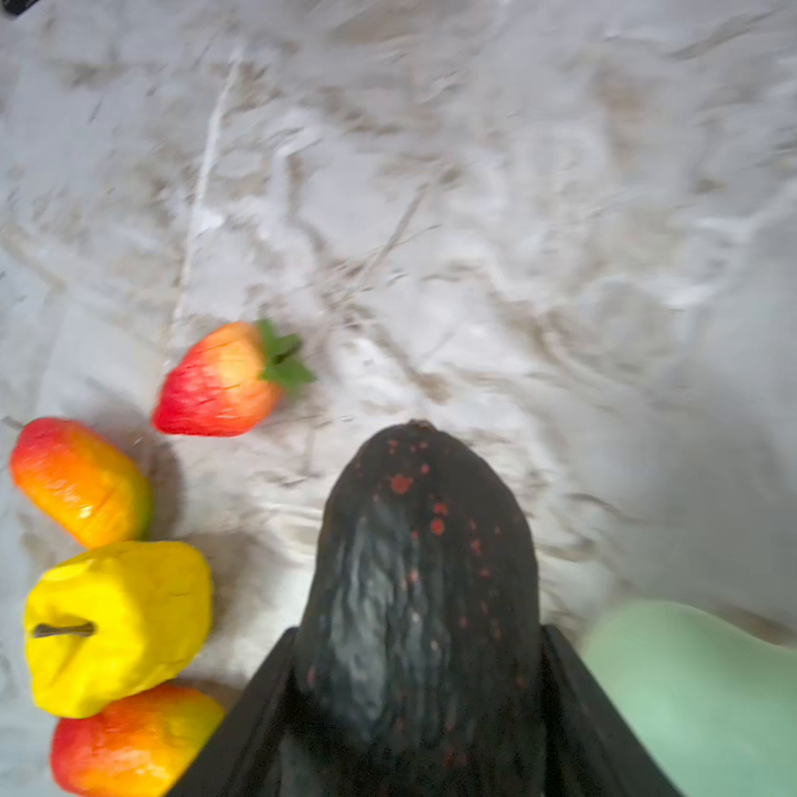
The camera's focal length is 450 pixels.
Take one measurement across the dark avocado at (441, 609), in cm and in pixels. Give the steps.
Physical span ≈ 4.1 cm
Edge pixels: (306, 609), (538, 609)
Apparent span = 538 - 306 = 232 px
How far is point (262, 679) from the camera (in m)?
0.08
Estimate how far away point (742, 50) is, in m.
0.26
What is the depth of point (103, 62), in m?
0.33
